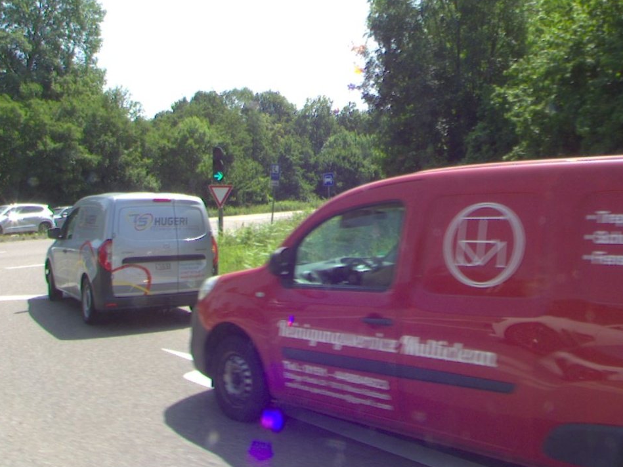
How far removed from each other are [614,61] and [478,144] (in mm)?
6468

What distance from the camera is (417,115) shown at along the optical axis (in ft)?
56.2

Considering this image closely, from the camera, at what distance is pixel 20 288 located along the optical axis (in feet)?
41.8

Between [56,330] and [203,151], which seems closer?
[56,330]

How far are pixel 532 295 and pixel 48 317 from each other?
26.3 feet

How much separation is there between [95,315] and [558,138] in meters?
8.33

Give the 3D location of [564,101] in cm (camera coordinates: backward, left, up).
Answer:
(-1233, -486, 245)

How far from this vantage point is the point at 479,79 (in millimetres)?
17201

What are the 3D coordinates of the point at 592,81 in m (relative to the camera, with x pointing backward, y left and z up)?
(-11.92, -5.22, 2.73)

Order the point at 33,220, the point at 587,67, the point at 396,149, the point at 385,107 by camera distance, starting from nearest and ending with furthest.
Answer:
the point at 587,67 → the point at 396,149 → the point at 385,107 → the point at 33,220

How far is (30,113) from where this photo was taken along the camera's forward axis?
47242 millimetres

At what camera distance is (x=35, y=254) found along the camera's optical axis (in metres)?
20.3

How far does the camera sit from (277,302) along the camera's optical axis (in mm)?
4426

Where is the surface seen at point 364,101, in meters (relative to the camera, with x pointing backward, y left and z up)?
(-17.78, -1.48, 3.53)

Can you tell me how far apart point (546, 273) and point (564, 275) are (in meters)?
0.11

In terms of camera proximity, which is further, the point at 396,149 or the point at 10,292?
the point at 396,149

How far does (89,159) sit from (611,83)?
45173 millimetres

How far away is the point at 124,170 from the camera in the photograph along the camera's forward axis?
53.9 metres

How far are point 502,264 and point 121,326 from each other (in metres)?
6.55

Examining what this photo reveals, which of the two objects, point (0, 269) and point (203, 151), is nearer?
point (0, 269)

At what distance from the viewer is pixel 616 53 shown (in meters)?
11.4

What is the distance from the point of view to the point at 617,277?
2971 mm

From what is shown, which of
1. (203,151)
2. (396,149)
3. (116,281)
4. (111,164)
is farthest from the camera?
(203,151)
